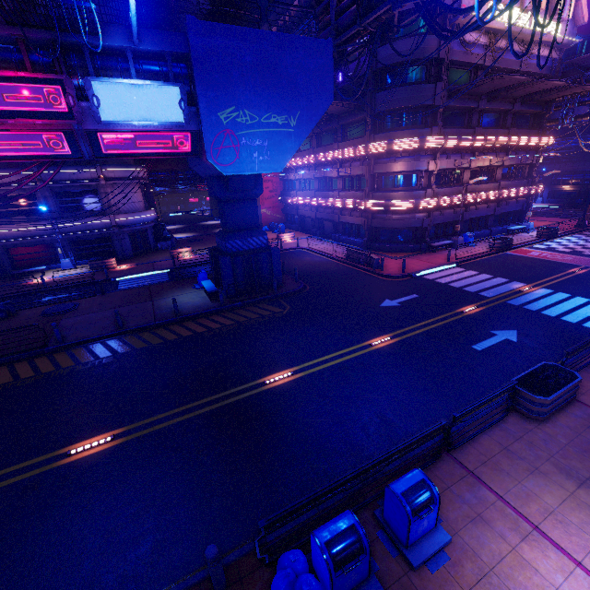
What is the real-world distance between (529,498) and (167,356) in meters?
13.1

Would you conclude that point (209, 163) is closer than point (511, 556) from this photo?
No

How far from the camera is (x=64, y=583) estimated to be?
5828 mm

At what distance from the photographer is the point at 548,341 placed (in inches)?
499

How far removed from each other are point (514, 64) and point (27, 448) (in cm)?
4050

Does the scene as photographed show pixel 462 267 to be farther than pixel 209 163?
Yes

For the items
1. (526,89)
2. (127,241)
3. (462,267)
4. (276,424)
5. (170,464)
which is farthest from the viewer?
(127,241)

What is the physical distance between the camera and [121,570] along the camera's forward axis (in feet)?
19.6

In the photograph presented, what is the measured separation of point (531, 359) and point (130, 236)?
35.7 meters

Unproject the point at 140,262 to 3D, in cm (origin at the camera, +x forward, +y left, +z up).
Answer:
(3027, 1584, 336)

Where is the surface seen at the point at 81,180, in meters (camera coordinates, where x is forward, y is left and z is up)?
(28.23, 20.43, 10.98)

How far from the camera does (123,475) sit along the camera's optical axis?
7.96 m

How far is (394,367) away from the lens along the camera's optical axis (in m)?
11.6

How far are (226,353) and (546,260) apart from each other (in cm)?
2547

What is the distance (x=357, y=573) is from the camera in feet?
16.9

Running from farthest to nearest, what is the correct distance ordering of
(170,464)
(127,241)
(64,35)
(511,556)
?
(127,241) → (64,35) → (170,464) → (511,556)

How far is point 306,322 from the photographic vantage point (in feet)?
51.8

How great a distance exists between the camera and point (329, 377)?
37.1 feet

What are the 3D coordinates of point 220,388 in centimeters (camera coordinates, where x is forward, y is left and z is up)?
(1108, 279, -351)

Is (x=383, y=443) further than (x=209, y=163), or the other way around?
(x=209, y=163)

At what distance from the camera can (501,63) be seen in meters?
25.0

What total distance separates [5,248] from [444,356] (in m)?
37.5

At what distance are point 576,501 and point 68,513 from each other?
1167 centimetres
